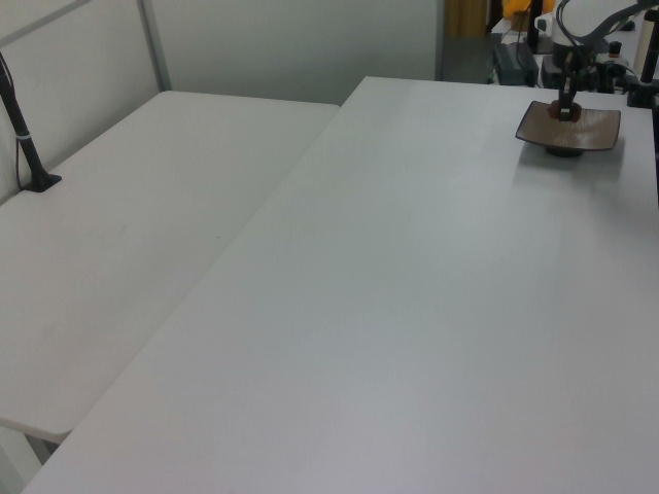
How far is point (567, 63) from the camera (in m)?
1.26
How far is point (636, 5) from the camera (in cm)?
100.8
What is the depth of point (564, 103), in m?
1.32
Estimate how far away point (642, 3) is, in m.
1.00
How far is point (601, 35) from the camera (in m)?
1.08
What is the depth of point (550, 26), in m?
1.25
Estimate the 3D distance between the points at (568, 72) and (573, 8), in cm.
21.0
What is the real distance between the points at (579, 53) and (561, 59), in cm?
3.5
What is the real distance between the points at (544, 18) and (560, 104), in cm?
17.7
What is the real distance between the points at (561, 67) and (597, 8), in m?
0.23
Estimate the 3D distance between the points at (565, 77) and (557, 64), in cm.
3.2
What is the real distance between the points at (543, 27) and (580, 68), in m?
0.11
